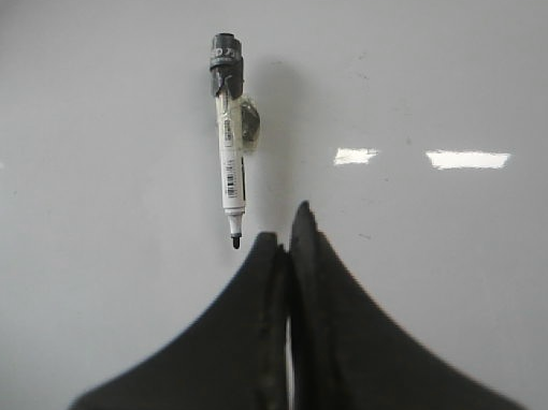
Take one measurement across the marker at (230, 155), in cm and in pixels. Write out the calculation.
Physical span ~ 13.9 cm
Edges: (224, 33), (235, 248)
Apparent span = sqrt((235 - 224)**2 + (248 - 33)**2) = 215 px
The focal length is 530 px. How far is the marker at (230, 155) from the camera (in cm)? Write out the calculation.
Depth = focal length * physical span / apparent span = 530 * 13.9 / 215 = 34.3 cm
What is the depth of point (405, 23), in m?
0.37
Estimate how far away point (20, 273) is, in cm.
35.5
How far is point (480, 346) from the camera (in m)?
0.34
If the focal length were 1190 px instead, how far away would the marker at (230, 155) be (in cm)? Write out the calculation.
Depth = focal length * physical span / apparent span = 1190 * 13.9 / 215 = 76.9 cm
